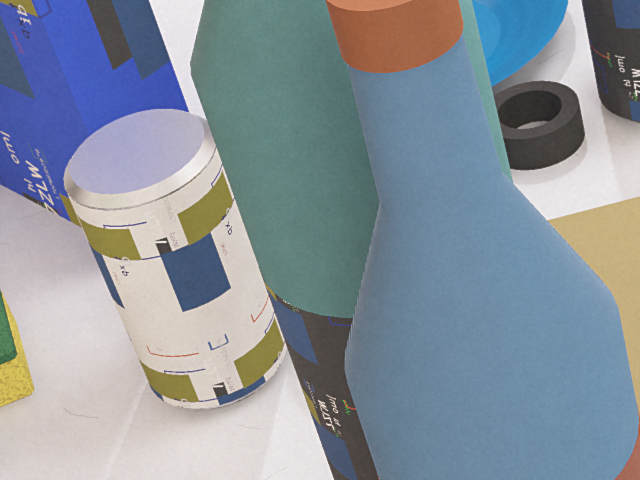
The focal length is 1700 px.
### Checking: how far is the can @ column 176, row 258 from my camera right now? Answer in cm. Answer in a sentence.
That's 69.4 centimetres.

### Measure how far the point at column 191, row 104 and the can @ column 176, row 258 are from each other. Answer in cm. Tell me briefly.
27.3 centimetres

### Depth estimate for the point at column 114, row 96, please. Answer in cm. Answer in a sentence.
I'd say 80.8 centimetres.

### Depth reading at the point at column 191, row 104? Answer in cm. Answer in a sentence.
It's roughly 95.3 centimetres from the lens.

### The point at column 631, row 240 from the point at column 425, row 318, distance? Answer in cm. Tell me briefly.
Approximately 29.8 centimetres.

### Out of the point at column 4, row 185 and the point at column 631, row 240, which one is the farther away? Answer in a sentence.
The point at column 4, row 185 is farther.

### Please determine how far apart the point at column 4, row 185 and the point at column 83, row 64 are. Answer in cm. Answer in a sentence.
The distance is about 16.5 centimetres.

### Say which is more distant from the camera: the point at column 425, row 318 or the point at column 83, row 64. Answer in a sentence.
The point at column 83, row 64 lies farther out.

